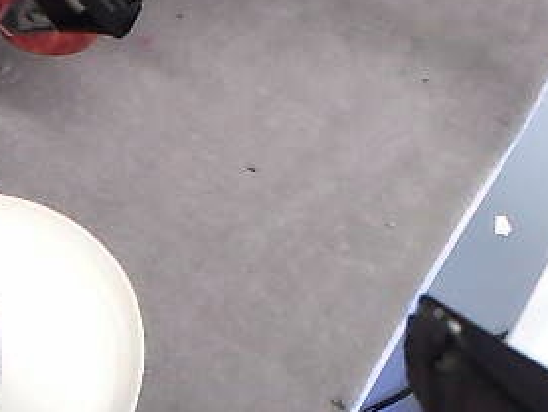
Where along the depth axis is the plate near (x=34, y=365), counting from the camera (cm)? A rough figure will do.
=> Roughly 48 centimetres.
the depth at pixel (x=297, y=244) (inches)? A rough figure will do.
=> That's 22 inches.
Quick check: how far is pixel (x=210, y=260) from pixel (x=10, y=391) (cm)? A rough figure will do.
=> About 14 centimetres apart.
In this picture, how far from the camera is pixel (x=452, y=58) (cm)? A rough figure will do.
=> Estimated at 67 centimetres.
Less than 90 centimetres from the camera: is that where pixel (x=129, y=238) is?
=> yep
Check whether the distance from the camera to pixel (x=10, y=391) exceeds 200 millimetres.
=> yep
